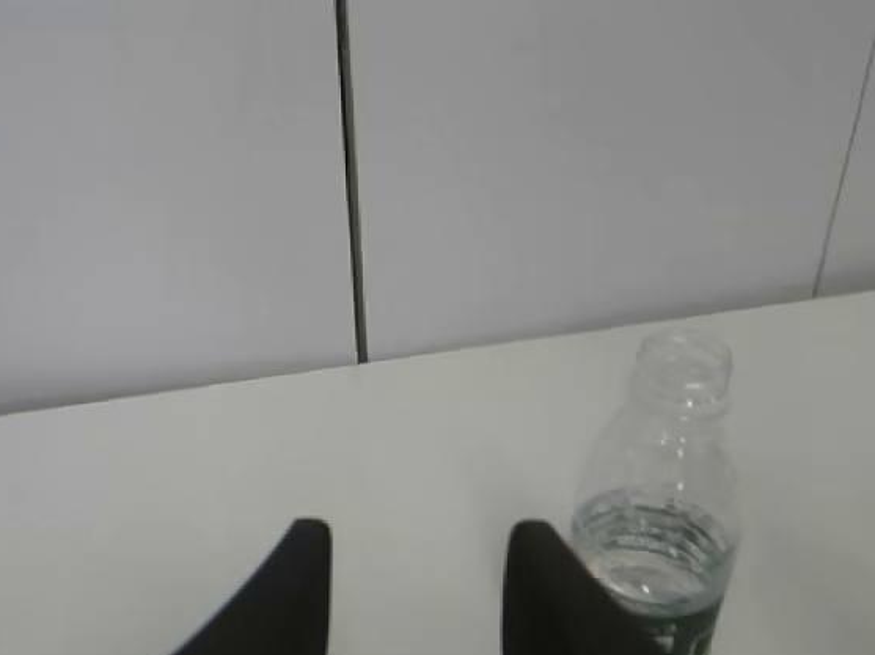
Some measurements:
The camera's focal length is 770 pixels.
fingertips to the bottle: 18 centimetres
